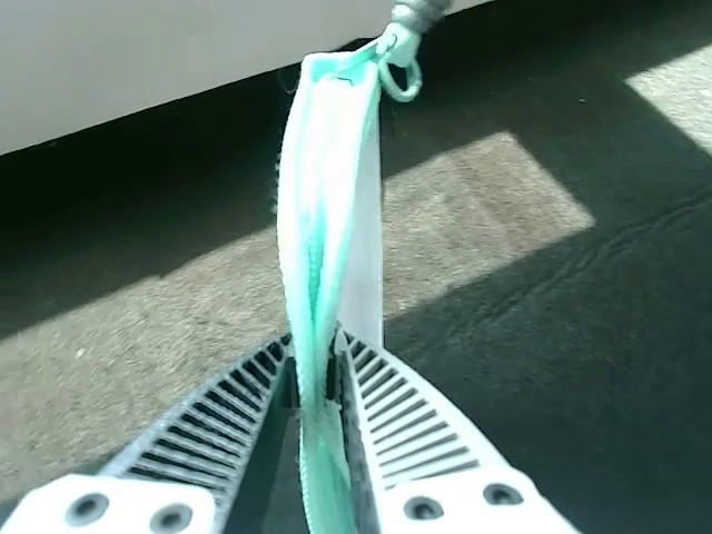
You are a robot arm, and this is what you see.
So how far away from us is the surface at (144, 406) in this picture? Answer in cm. 32.3 cm
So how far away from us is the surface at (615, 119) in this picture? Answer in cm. 42.6 cm
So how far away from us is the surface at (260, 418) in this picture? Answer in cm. 9.9 cm
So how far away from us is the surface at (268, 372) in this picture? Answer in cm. 11.6 cm
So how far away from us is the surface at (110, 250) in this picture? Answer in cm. 38.7 cm
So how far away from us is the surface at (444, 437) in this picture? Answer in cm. 9.1 cm
